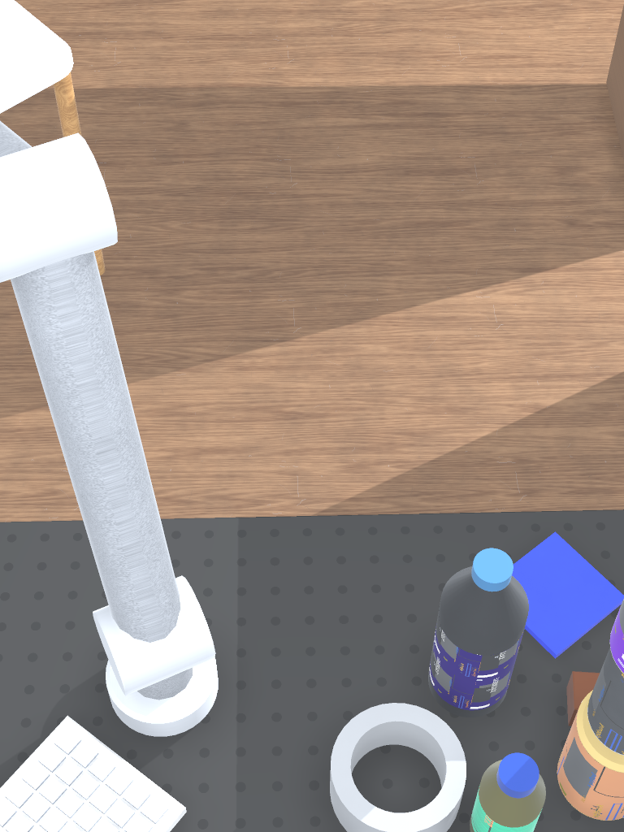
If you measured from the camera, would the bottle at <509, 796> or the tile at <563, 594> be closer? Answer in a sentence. The bottle at <509, 796> and the tile at <563, 594> differ in depth, and the closer of them is the bottle.
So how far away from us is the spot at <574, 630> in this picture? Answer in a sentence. The z-distance from the camera to the spot at <574, 630> is 1.22 m.
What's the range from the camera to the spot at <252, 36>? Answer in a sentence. The spot at <252, 36> lies at roughly 2.73 m from the camera.
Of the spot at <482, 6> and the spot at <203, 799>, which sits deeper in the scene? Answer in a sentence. Between the spot at <482, 6> and the spot at <203, 799>, the one lying at greater depth is the spot at <482, 6>.
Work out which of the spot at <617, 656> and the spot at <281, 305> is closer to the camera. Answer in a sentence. In this photo, of the spot at <617, 656> and the spot at <281, 305>, the one closer to the camera is the spot at <617, 656>.
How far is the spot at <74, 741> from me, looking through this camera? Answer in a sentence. From where the picture was taken, the spot at <74, 741> is about 1.14 m away.
